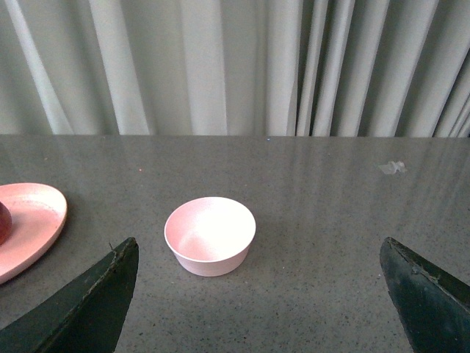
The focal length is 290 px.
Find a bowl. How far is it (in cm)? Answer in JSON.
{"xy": [209, 235], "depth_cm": 43.4}
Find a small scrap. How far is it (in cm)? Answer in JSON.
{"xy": [392, 167], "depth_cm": 60.3}
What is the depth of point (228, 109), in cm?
67.3
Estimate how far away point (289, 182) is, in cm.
55.7
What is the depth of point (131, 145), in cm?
69.6
